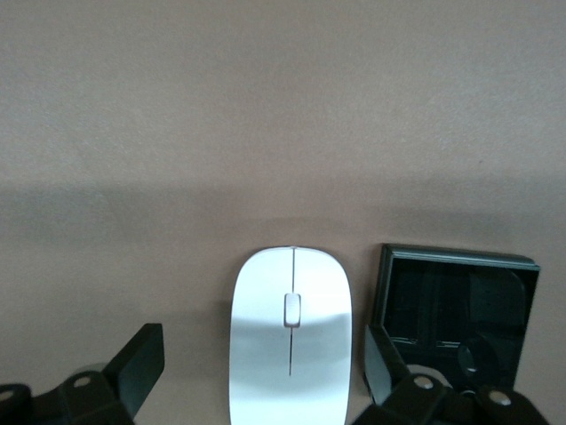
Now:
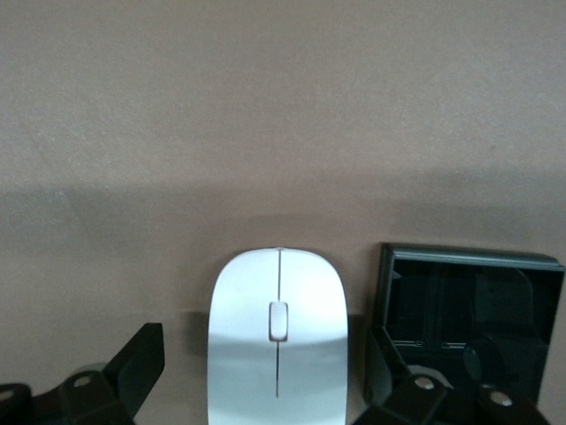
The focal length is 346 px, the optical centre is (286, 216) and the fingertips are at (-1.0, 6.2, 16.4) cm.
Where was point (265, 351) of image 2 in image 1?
[280, 335]
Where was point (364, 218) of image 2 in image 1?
[367, 221]
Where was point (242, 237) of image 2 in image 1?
[259, 237]
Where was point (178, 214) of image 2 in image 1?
[203, 216]
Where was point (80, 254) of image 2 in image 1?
[116, 249]
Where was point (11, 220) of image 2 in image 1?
[57, 218]
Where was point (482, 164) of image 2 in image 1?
[471, 176]
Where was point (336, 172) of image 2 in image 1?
[343, 181]
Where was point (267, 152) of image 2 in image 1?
[283, 162]
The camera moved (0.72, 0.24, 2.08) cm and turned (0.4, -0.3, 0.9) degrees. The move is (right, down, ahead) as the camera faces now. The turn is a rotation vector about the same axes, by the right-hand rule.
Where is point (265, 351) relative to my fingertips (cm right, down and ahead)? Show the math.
Match in image 1: (280, 335)
Lens distortion: small
With the camera's turn undone = (280, 335) rotated by (-0.4, 0.3, -0.9) degrees = (284, 338)
Disparity in x = 284 − 265 = 19 px
Pixels from centre = 284 − 286 = -2 px
Depth = (focal length × move right − pixels from centre × move ahead) ÷ disparity = (346 × 0.72 − (-2) × 2.08) ÷ 19 = (249.12 − (-4.16)) ÷ 19 = 253.28 ÷ 19 = 13.3 cm
Right of the camera = (x − centre x) × depth ÷ focal length = (265 − 286) × 13.3 ÷ 346 = -0.8 cm
Down from the camera = (y − centre y) × depth ÷ focal length = (351 − 216) × 13.3 ÷ 346 = 5.2 cm
Offset = (right, down, depth) − fingertips = (-0.8, 5.2, 13.3) − (-1.0, 6.2, 16.4) = (0.2, -1.0, -3.1) cm
Between the fingers? maybe
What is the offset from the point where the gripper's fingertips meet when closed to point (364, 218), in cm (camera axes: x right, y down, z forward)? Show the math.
Match in image 1: (367, 221)
Lens distortion: small
With the camera's turn undone = (367, 221) rotated by (-0.4, 0.3, -0.9) degrees = (369, 222)
Disparity in x = 369 − 364 = 5 px, too small to triangulate
Depth by eye ≈ 14.8 cm
Right of the camera = (x − centre x) × depth ÷ focal length = (364 − 286) × 14.8 ÷ 346 = 3.3 cm
Down from the camera = (y − centre y) × depth ÷ focal length = (218 − 216) × 14.8 ÷ 346 = 0.1 cm
Offset = (right, down, depth) − fingertips = (3.3, 0.1, 14.8) − (-1.0, 6.2, 16.4) = (4.3, -6.1, -1.6) cm
Between the fingers? no
